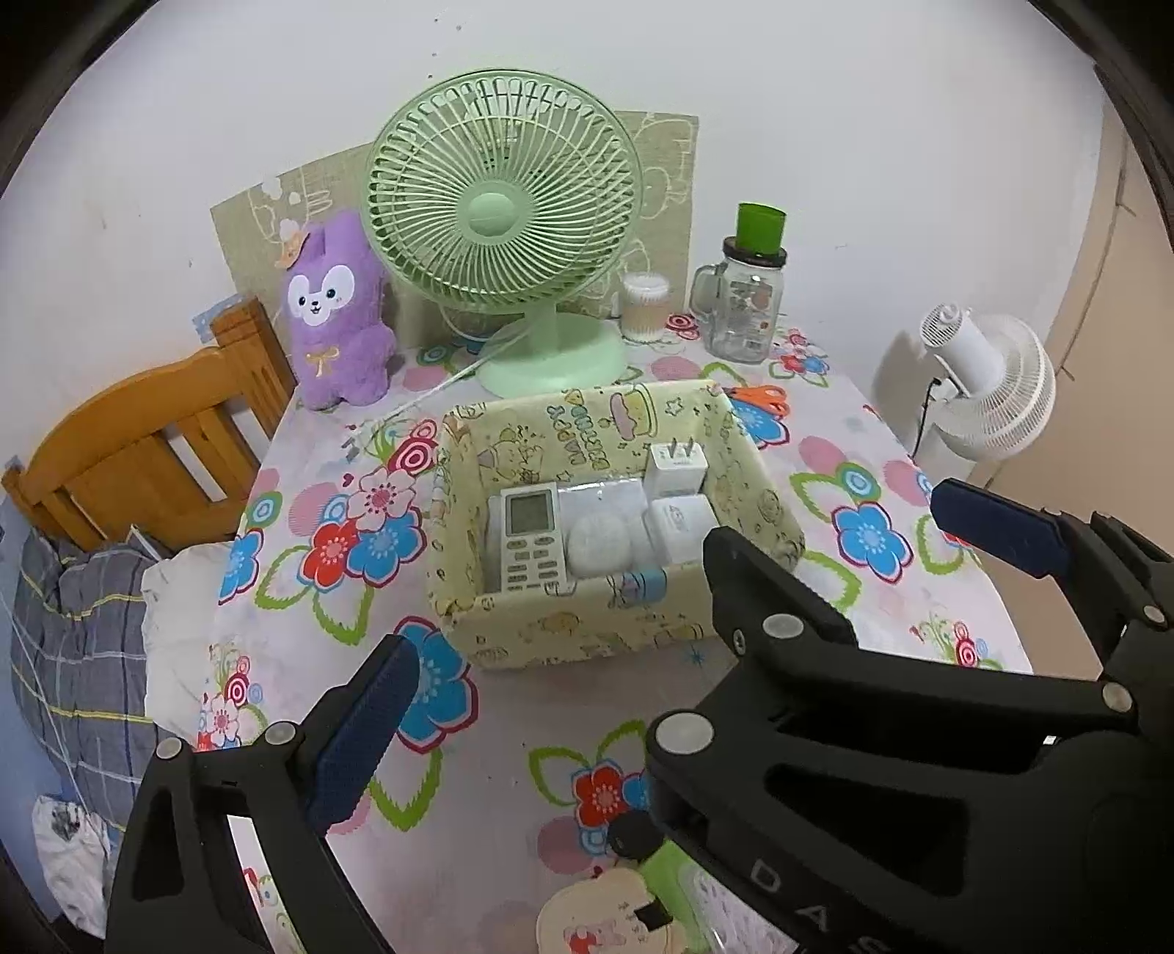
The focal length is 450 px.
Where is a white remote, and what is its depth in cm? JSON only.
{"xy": [532, 534], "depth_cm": 31.4}
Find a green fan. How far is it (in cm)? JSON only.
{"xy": [503, 183], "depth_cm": 24.1}
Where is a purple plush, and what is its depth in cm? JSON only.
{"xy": [344, 346], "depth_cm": 41.3}
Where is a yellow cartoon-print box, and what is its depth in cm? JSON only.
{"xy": [601, 432], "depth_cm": 32.6}
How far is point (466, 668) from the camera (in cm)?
28.2
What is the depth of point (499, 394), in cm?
46.0
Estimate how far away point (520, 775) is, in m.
0.24
